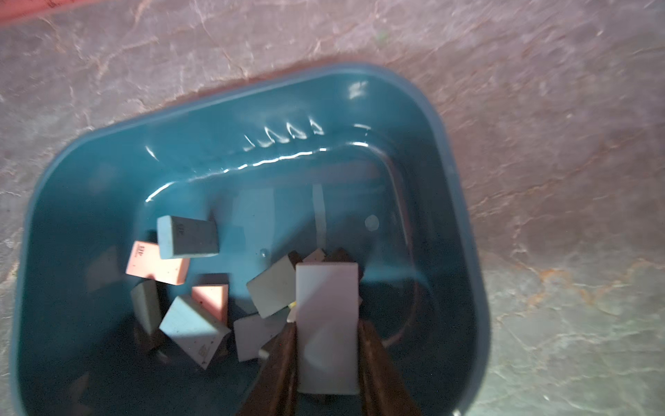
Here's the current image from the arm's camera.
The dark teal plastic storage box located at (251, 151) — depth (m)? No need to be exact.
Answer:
0.18
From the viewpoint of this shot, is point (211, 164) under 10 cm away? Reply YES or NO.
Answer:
NO.
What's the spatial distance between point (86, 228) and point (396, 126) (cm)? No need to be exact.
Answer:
22
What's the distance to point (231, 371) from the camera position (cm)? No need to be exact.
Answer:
16
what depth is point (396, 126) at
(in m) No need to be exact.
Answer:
0.14
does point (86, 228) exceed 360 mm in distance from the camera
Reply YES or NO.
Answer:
NO.
